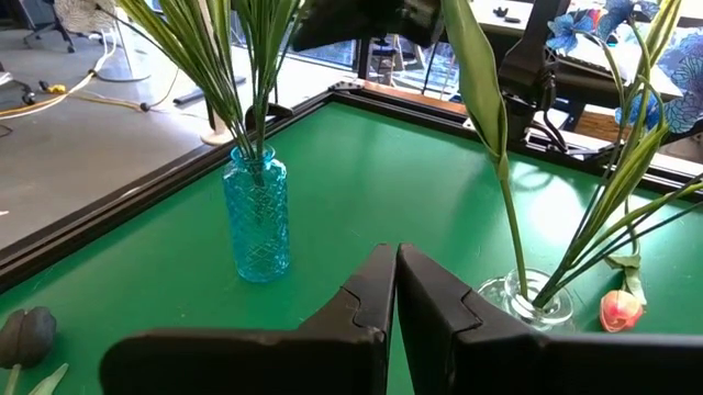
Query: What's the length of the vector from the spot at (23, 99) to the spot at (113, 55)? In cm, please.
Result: 121.5
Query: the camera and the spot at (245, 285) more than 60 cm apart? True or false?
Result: False.
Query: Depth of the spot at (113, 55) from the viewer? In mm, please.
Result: 3594
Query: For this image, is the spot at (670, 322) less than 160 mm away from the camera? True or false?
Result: False.
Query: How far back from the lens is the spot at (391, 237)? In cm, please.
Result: 42.8
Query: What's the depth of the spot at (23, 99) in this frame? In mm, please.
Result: 2623
